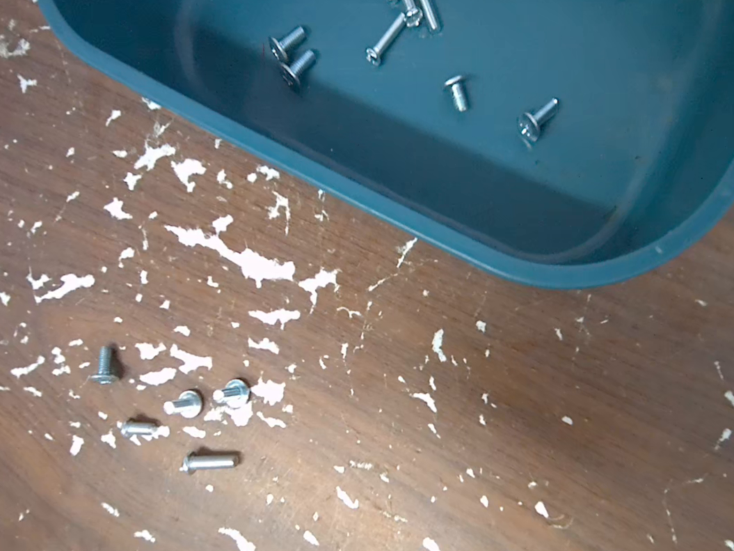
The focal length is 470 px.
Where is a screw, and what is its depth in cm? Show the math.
Location: (398, 25)
Endpoints: (370, 62), (401, 14)
Size in pixels = sqrt((401 - 370)**2 + (62 - 14)**2) = 57 px
True size ~ 2.3 cm
Depth = focal length * true size / size in pixels = 470 * 2.3 / 57 = 19.0 cm
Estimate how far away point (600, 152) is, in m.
0.187
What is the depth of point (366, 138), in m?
0.204
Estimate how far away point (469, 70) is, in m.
0.197
